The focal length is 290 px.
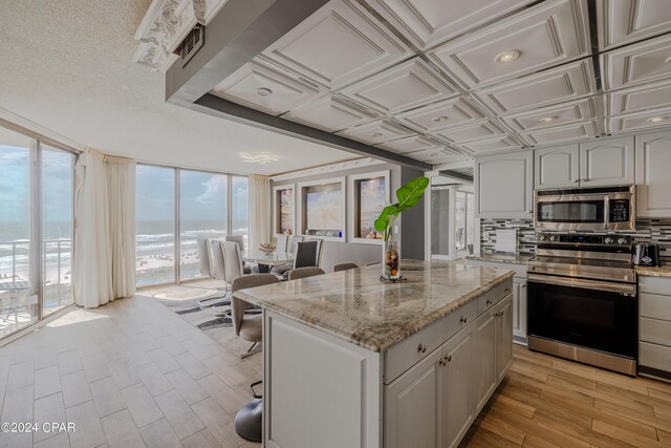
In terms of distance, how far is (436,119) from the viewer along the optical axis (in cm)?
269

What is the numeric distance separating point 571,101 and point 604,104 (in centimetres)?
28

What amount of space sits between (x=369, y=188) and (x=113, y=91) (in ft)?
12.2

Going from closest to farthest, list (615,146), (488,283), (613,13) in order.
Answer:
(613,13) < (488,283) < (615,146)

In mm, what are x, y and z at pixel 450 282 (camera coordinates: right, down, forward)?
(798, 408, 2033)

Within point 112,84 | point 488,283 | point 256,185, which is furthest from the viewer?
point 256,185

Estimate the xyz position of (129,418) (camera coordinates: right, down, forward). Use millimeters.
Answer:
(-1440, 1355, 2043)

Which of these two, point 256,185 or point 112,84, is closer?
point 112,84

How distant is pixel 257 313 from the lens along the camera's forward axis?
417 centimetres

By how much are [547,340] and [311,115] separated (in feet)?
10.7

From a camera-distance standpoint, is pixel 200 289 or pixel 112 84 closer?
pixel 112 84

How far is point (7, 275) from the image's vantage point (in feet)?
11.3

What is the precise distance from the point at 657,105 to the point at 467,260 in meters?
2.17

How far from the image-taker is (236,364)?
279cm

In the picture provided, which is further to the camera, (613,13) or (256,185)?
(256,185)

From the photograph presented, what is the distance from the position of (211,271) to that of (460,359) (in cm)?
421

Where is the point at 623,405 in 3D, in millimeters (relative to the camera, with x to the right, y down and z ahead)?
(2186, 1378, 2221)

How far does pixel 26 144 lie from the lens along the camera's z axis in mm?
3715

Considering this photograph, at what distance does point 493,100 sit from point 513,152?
1.71 metres

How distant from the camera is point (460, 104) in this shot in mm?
2354

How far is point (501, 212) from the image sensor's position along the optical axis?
3.74 meters

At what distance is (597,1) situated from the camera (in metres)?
1.26

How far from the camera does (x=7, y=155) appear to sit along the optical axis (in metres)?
3.35
